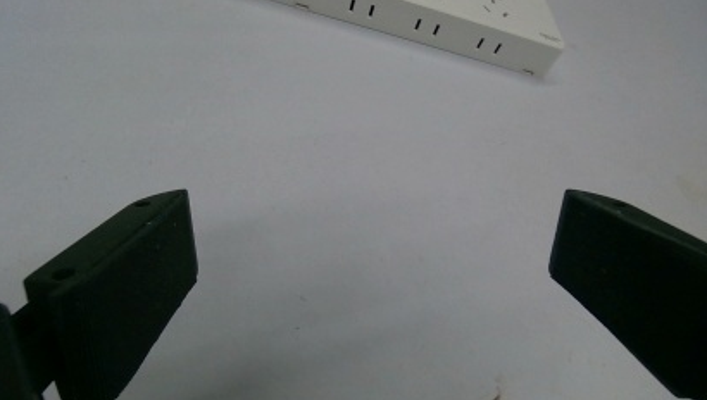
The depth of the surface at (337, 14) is 23.8cm.
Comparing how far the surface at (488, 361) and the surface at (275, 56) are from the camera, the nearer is the surface at (488, 361).
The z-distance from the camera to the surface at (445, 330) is 14.1cm.
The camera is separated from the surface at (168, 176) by 14.7cm.
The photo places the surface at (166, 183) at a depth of 14.5cm.
